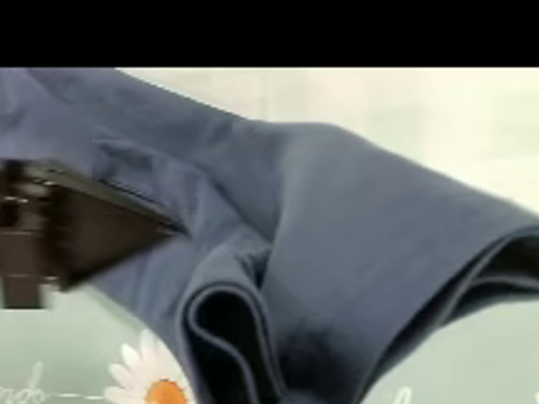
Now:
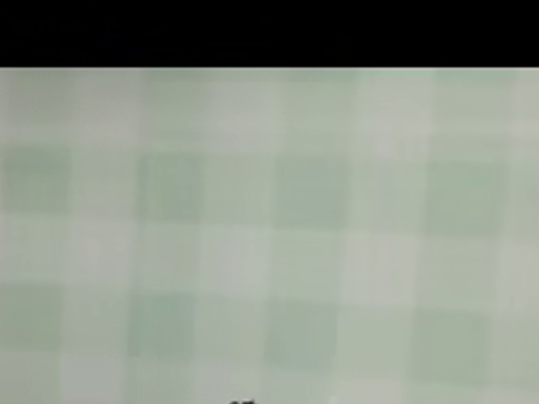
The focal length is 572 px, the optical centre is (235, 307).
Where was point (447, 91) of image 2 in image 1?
out of view
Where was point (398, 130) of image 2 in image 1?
out of view
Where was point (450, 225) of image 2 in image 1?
out of view
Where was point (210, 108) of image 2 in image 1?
out of view
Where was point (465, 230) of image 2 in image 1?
out of view
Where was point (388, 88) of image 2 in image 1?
out of view
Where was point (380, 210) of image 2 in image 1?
out of view
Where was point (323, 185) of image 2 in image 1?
out of view
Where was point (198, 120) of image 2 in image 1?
out of view
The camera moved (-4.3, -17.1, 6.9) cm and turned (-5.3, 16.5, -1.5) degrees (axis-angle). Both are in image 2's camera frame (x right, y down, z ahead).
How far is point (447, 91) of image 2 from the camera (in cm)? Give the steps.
Same point in image 1: out of view, so can't triangulate
Depth by eye: about 30.3 cm
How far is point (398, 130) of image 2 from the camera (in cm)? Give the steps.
Same point in image 1: out of view, so can't triangulate
Depth by eye: about 30.4 cm
